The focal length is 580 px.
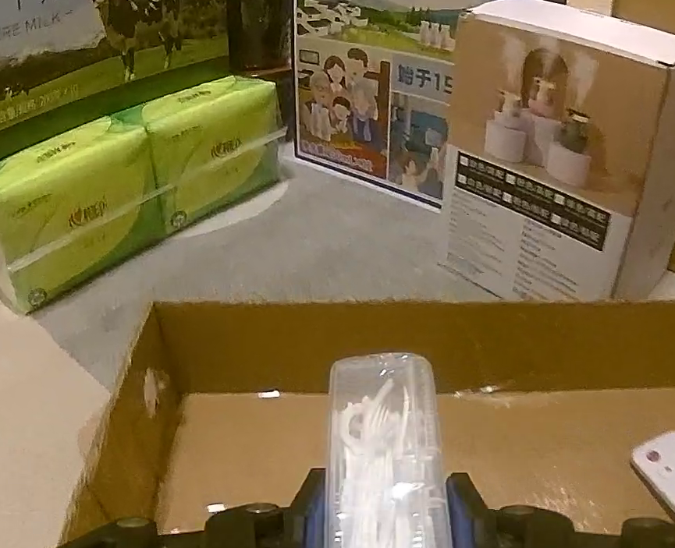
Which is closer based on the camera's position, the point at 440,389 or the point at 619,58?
the point at 619,58

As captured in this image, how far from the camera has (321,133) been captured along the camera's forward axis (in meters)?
0.542

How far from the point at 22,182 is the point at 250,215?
7.70 inches

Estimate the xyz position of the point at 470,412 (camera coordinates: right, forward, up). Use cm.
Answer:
(6.9, 29.1, -7.2)

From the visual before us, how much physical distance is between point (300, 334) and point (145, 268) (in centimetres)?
18.7

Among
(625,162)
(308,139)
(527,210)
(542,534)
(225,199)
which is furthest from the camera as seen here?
(308,139)

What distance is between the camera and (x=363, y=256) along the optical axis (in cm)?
42.5

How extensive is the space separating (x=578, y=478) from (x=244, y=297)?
23.7cm

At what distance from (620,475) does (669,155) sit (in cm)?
18.1

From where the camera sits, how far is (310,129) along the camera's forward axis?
0.548 meters

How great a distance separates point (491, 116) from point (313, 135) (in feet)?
0.820

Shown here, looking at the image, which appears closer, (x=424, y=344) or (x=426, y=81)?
(x=424, y=344)

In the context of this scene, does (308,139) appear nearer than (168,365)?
No

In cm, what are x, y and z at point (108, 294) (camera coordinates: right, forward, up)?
(-16.3, 39.2, -1.1)

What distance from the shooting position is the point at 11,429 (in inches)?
11.29

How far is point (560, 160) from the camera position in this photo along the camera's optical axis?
0.304m

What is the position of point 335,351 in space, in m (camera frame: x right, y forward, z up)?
(-0.001, 0.286, -0.038)

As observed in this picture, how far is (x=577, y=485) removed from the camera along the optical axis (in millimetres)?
249

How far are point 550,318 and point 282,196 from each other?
29.5cm

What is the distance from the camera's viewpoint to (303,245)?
43.7 cm

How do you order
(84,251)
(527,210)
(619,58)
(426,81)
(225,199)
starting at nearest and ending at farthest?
(619,58), (527,210), (84,251), (426,81), (225,199)

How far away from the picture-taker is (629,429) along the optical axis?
0.275 metres

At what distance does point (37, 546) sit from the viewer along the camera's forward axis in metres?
0.225
